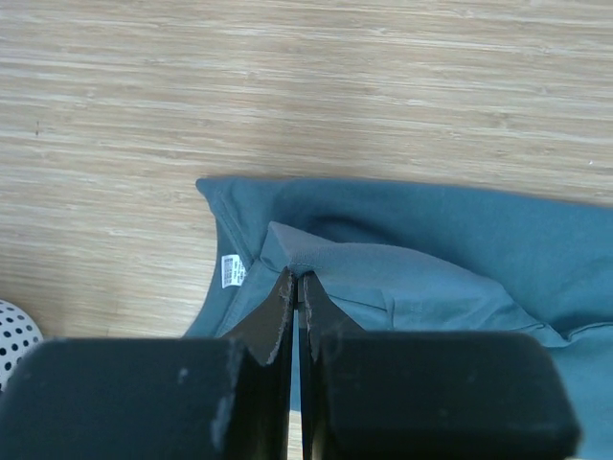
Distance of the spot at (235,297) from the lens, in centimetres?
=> Roughly 31.1 centimetres.
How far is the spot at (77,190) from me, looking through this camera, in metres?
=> Roughly 0.320 metres.
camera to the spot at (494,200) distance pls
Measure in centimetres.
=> Roughly 28.6 centimetres.
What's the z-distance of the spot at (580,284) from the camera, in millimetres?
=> Roughly 288 millimetres.
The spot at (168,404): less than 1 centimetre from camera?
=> No.
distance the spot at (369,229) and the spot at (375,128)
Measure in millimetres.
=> Roughly 79 millimetres.
